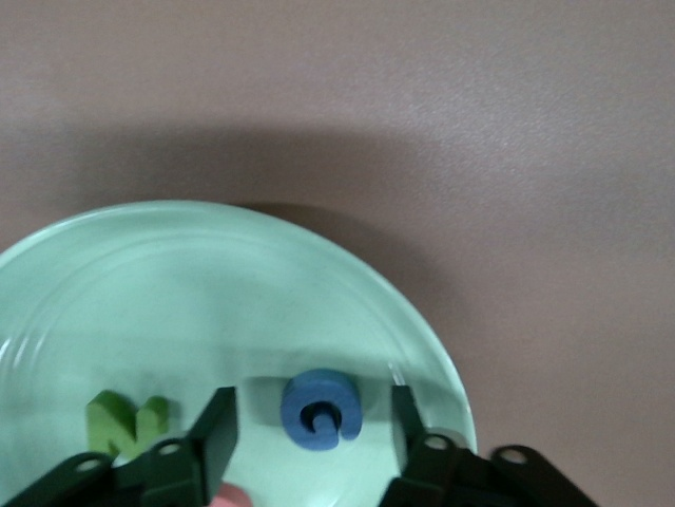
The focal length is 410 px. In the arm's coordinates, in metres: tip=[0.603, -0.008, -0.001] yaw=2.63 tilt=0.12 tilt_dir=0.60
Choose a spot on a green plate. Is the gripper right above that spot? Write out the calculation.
Green plate: at (176, 300)
Going straight down, the gripper lands at: (313, 404)
Gap right in the image ≈ -0.051 m
Gap up in the image ≈ 0.045 m
Image right, in the arm's axes = (cos(yaw), sin(yaw)) = (cos(2.63), sin(2.63)) = (-0.872, 0.490)
Image up, in the arm's axes = (-sin(yaw), cos(yaw)) = (-0.490, -0.872)
Move = gap right * image right + gap up * image up = -0.051 * (-0.872, 0.490) + 0.045 * (-0.490, -0.872) = (0.022, -0.064) m
Target = tip + move = (0.603, -0.008) + (0.022, -0.064) = (0.625, -0.072) m
Distance to move = sqrt(0.022^2 + (-0.064)^2) = 0.068 m
Lined up (within 0.02 m)? 0.068 >= 0.02, so no
